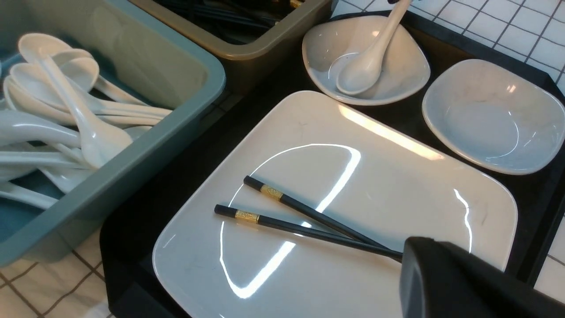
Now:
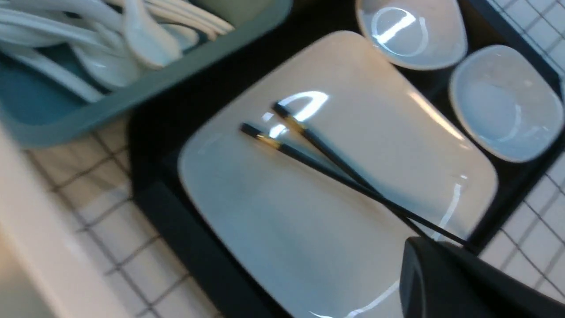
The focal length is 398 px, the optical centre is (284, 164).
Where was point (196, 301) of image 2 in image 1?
out of view
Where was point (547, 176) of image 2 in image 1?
out of view
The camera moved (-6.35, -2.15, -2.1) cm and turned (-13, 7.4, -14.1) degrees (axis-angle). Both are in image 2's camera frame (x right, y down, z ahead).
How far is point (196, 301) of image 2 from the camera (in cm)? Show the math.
Same point in image 1: out of view, so can't triangulate
Depth by eye ~ 29.9 cm
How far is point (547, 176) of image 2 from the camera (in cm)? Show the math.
Same point in image 1: out of view, so can't triangulate
Depth by eye ~ 42.9 cm
